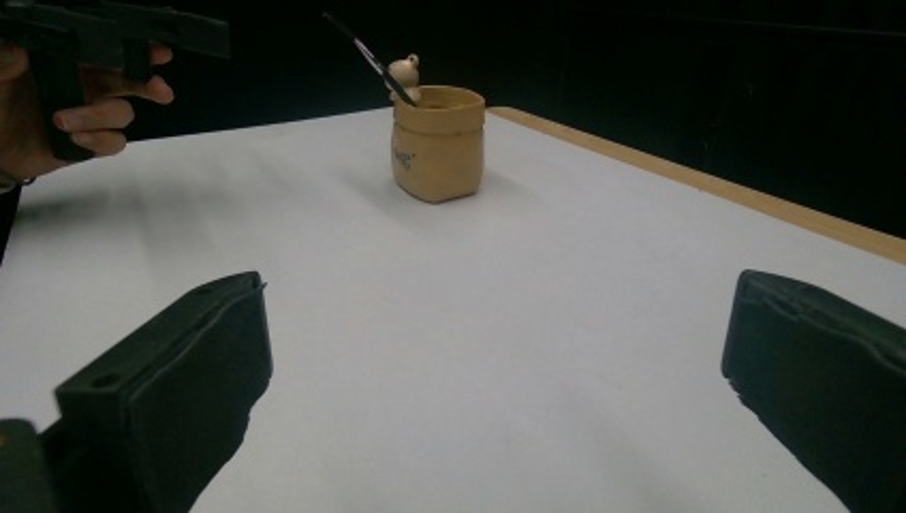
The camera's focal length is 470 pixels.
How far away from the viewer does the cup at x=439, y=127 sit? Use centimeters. Roughly 34.8 cm
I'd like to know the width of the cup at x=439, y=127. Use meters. Roughly 0.073 m
